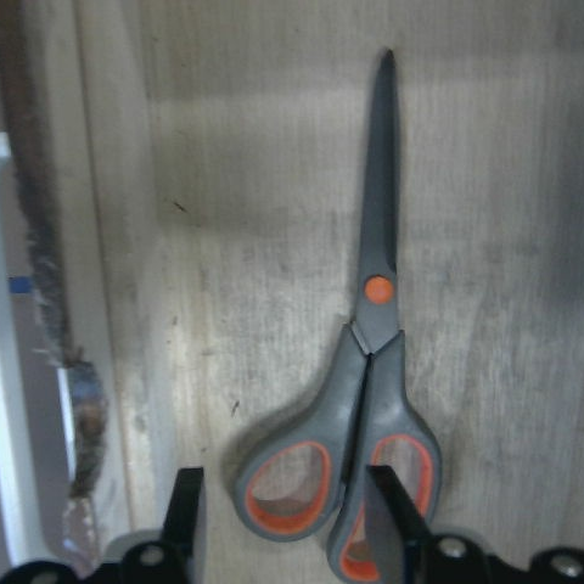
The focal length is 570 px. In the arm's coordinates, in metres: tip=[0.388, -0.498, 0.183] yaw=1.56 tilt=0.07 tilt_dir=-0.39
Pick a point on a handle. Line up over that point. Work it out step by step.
Handle: pixel (394, 437)
Where the gripper would land: (278, 411)
Gap right in the picture ≈ 0.044 m
Gap up in the picture ≈ -0.009 m
Picture right, in the arm's axes = (cos(yaw), sin(yaw)) = (cos(1.56), sin(1.56)) = (0.011, 1.000)
Picture up, in the arm's axes = (-sin(yaw), cos(yaw)) = (-1.000, 0.011)
Move = gap right × picture right + gap up × picture up = 0.044 × (0.011, 1.000) + (-0.009) × (-1.000, 0.011) = (0.009, 0.044) m
Target = tip + move = (0.388, -0.498) + (0.009, 0.044) = (0.397, -0.454) m
Length of the move = √(0.009² + 0.044²) = 0.045 m
Lined up already (within 0.02 m)? 0.045 ≥ 0.02, so no
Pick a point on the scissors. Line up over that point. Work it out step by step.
Scissors: pixel (303, 473)
Where the gripper would land: (278, 411)
Gap right in the picture ≈ 0.009 m
Gap up in the picture ≈ -0.027 m
Picture right, in the arm's axes = (cos(yaw), sin(yaw)) = (cos(1.56), sin(1.56)) = (0.011, 1.000)
Picture up, in the arm's axes = (-sin(yaw), cos(yaw)) = (-1.000, 0.011)
Move = gap right × picture right + gap up × picture up = 0.009 × (0.011, 1.000) + (-0.027) × (-1.000, 0.011) = (0.027, 0.009) m
Target = tip + move = (0.388, -0.498) + (0.027, 0.009) = (0.415, -0.489) m
Length of the move = √(0.027² + 0.009²) = 0.028 m
Lined up already (within 0.02 m)? 0.028 ≥ 0.02, so no
